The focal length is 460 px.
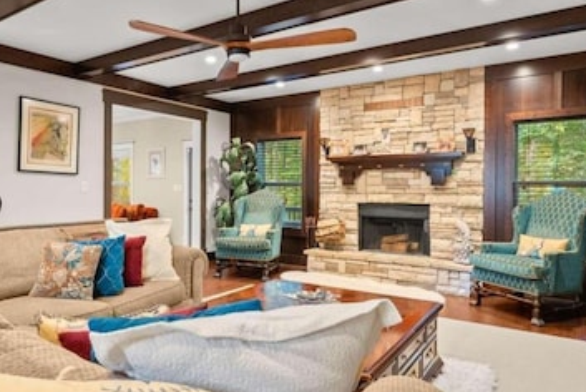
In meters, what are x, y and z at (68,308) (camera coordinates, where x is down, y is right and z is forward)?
(0.63, -1.27, 2.53)

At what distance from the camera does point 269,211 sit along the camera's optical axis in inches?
243

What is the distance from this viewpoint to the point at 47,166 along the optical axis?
4.73 metres

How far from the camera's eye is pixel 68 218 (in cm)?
502

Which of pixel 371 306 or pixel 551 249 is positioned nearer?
pixel 371 306

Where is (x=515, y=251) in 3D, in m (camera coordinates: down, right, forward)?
(0.54, 2.15, 4.63)

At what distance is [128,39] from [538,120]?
427cm

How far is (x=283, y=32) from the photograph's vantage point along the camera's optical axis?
13.6 ft

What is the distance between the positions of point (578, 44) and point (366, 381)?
426 centimetres

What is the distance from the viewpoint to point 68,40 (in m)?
4.23

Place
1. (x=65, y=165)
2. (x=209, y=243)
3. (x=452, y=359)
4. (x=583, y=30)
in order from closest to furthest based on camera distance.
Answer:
(x=452, y=359), (x=583, y=30), (x=65, y=165), (x=209, y=243)

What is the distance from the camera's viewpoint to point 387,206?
5967 mm

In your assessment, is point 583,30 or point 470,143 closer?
point 583,30

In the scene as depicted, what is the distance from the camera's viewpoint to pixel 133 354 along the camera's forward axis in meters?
0.81

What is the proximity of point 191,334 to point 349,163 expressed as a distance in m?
5.39

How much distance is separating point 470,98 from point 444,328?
2764 millimetres

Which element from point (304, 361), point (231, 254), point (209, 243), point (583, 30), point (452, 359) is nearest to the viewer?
point (304, 361)

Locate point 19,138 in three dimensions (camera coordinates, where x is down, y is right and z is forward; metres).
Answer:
(-0.58, -2.77, 4.48)

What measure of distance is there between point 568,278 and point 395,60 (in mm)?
2533

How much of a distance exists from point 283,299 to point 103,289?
3.86ft

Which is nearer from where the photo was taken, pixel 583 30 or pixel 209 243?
pixel 583 30

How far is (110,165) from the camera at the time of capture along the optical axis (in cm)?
548

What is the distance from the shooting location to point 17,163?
4471mm
